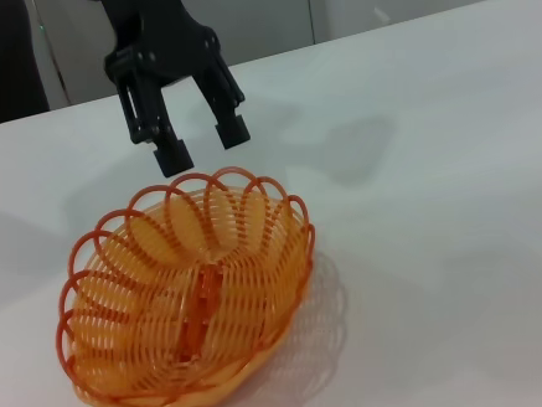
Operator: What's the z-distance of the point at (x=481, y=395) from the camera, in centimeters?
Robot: ~38.6 centimeters.
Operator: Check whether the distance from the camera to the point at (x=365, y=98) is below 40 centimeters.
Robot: No.
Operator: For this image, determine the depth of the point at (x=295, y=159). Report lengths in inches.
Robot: ~23.6 inches.
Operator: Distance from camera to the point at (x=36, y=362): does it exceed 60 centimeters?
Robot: No.
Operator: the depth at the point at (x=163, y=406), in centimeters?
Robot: ~37.6 centimeters.
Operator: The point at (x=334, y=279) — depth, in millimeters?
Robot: ~473 millimeters.
